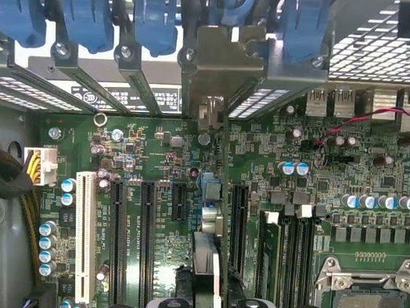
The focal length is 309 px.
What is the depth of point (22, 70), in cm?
10.5
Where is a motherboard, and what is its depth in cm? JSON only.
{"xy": [149, 146], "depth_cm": 20.7}
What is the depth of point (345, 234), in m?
0.21
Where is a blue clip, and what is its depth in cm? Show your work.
Pixel: (87, 17)
Opposite edges: (65, 24), (111, 16)
Size in the image = sqrt((111 - 65)**2 + (24 - 16)**2) = 47 px
True size ~ 1.3 cm
Distance = focal length * true size / size in the image = 309 * 1.3 / 47 = 8.5 cm
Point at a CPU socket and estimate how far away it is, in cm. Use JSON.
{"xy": [365, 288], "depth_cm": 21.5}
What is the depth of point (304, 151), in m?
0.21
